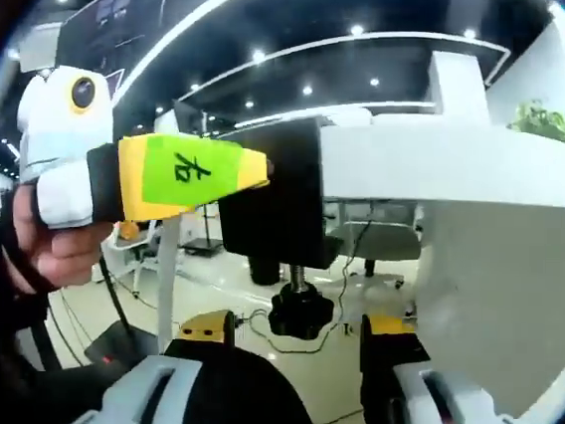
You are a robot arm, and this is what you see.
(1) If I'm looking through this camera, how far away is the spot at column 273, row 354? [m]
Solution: Estimated at 0.766 m.
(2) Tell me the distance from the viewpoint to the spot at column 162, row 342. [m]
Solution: I'd estimate 0.575 m.
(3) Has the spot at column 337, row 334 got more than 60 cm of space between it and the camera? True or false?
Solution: true
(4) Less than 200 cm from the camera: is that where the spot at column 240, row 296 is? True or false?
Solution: true
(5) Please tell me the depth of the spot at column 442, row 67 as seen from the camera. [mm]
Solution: Roughly 1758 mm from the viewpoint.
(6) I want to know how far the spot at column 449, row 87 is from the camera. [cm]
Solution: Somewhere near 180.2 cm.
